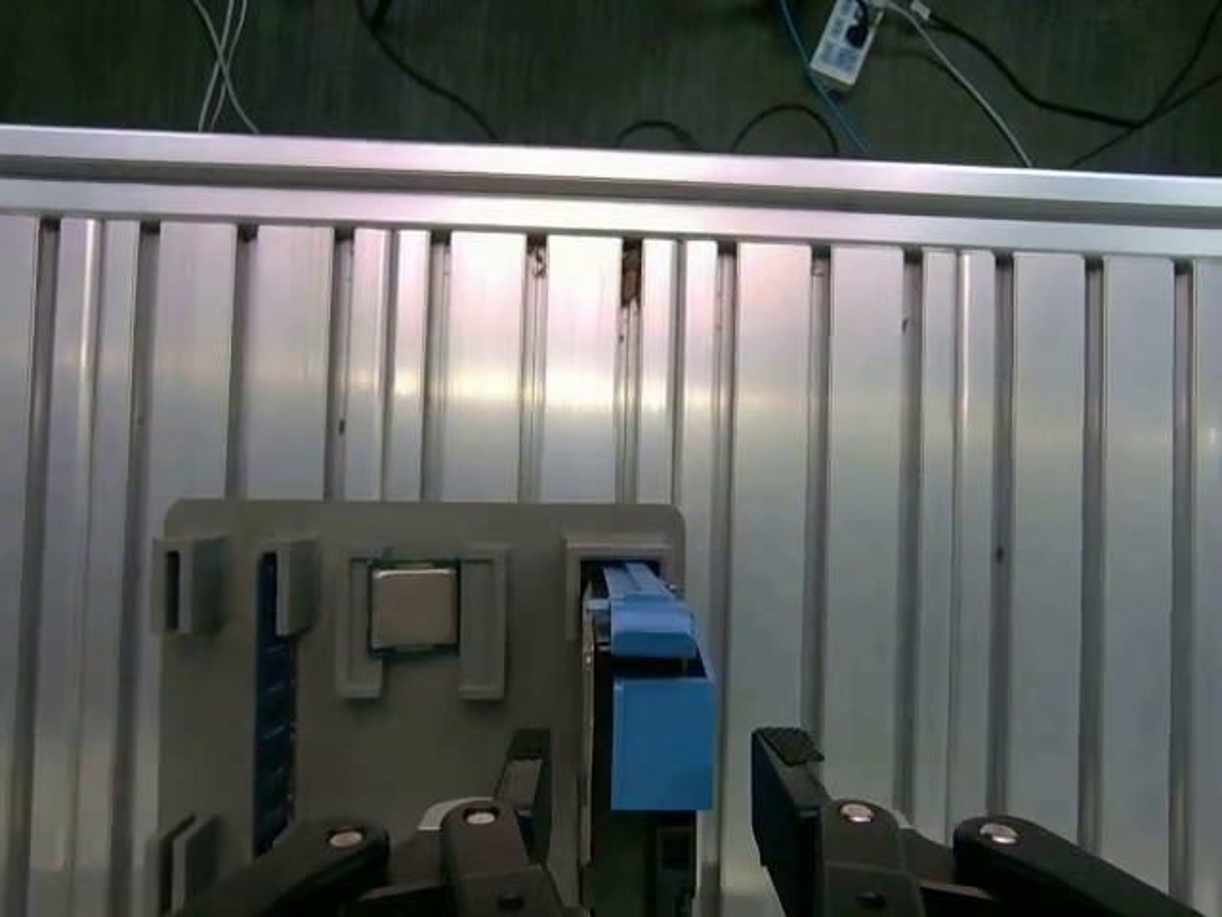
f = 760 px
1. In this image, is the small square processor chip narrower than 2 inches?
Yes
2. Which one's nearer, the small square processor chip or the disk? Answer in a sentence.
Weighing the small square processor chip against the disk for camera distance, the nearer is the disk.
